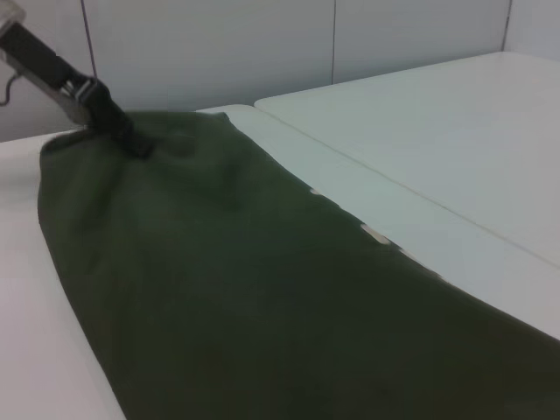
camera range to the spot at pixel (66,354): 34 cm
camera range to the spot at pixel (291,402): 29 cm
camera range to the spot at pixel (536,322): 36 cm
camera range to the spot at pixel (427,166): 59 cm
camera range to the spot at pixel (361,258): 42 cm
